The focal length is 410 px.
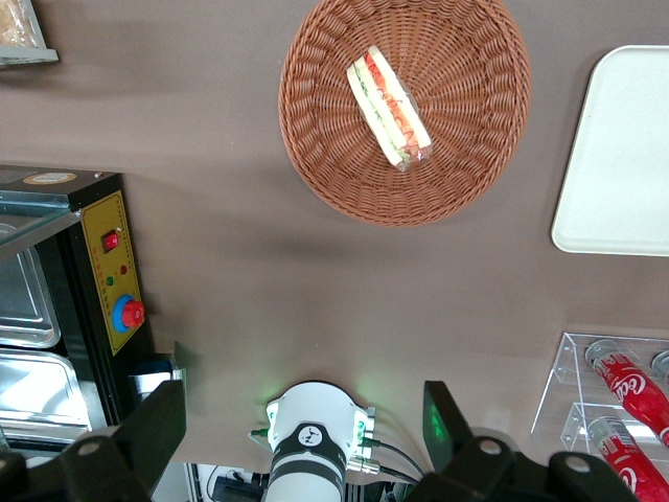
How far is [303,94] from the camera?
505mm

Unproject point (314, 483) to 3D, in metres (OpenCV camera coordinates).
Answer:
(-0.032, 0.315, 0.558)

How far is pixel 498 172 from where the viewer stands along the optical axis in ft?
1.64

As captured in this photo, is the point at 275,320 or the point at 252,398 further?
the point at 252,398

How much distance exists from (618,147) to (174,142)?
0.60 meters

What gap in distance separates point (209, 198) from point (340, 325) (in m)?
0.29

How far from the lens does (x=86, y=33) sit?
52.3cm

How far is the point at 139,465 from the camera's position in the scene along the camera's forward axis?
11.5 centimetres

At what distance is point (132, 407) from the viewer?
670 mm

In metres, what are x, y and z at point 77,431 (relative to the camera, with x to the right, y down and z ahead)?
(-0.431, 0.291, 0.669)

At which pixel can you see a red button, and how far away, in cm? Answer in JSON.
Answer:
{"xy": [134, 314], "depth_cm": 62.9}

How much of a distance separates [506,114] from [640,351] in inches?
18.47

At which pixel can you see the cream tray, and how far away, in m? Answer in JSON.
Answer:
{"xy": [627, 157], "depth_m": 0.531}

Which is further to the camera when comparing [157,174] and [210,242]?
[210,242]

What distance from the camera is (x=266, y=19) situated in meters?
0.50

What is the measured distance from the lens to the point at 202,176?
59.2 cm

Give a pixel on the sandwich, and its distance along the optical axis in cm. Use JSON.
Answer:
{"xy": [389, 108], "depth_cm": 44.4}

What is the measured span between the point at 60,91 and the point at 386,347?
0.62m

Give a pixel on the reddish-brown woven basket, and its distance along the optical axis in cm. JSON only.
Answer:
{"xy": [313, 157], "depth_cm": 53.2}

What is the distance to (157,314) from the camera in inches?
27.69
